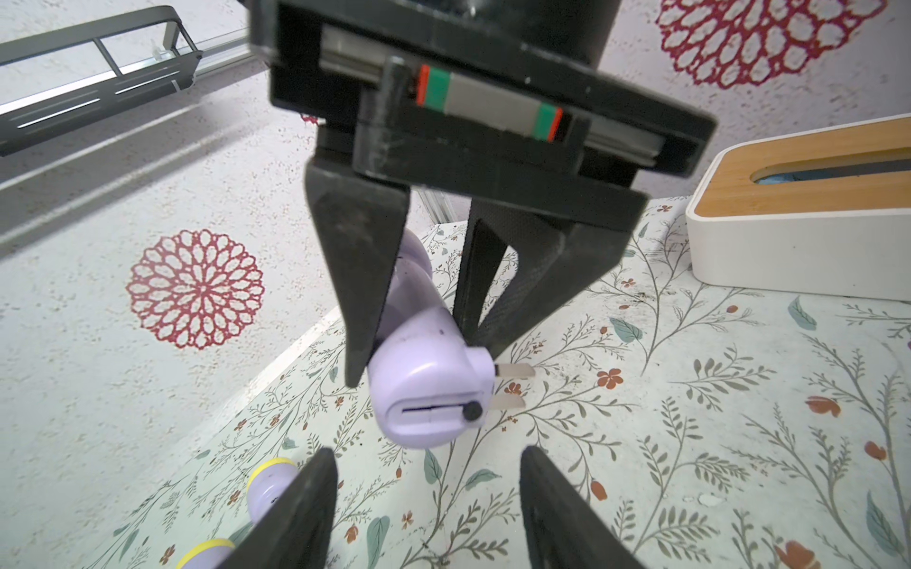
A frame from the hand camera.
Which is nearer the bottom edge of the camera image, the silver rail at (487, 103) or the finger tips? The finger tips.
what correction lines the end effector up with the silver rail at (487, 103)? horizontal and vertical Right 0.4 inches, then up 3.5 inches.
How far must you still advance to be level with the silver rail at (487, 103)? About 0.2 inches.
